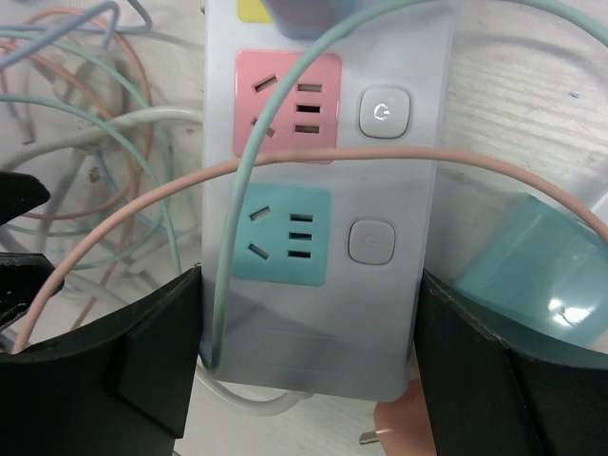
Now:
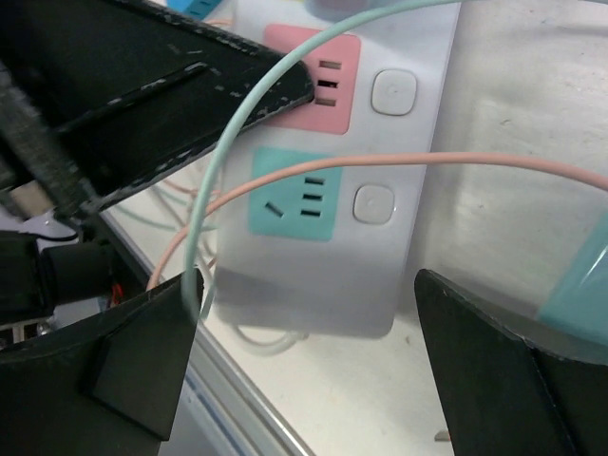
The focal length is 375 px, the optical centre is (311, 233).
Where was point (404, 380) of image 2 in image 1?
hidden
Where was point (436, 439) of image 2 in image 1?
[361, 441]
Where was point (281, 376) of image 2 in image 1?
hidden
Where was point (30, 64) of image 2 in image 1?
out of view
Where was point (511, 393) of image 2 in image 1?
on the gripper
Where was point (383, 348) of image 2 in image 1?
hidden
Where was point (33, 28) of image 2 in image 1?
out of view
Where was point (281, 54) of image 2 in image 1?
moved
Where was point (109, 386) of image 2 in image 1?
on the gripper
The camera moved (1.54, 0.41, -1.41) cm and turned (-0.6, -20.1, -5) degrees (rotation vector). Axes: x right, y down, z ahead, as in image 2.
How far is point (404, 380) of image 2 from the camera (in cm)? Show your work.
In image 1: hidden, so can't triangulate
Depth ≈ 18.1 cm
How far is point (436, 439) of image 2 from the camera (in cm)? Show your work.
In image 1: (361, 441)
Lens distortion: small
With the camera's turn undone = (361, 441) rotated by (0.6, 20.1, 5) degrees = (485, 468)
Parallax in x = 485 − 436 = 49 px
Pixels from centre = 485 − 311 = 174 px
Depth = (focal length × move right − pixels from centre × move ahead) ÷ parallax = (375 × 1.54 − 174 × (-1.41)) ÷ 49 = (577.5 − (-245.34)) ÷ 49 = 822.84 ÷ 49 = 16.8 cm
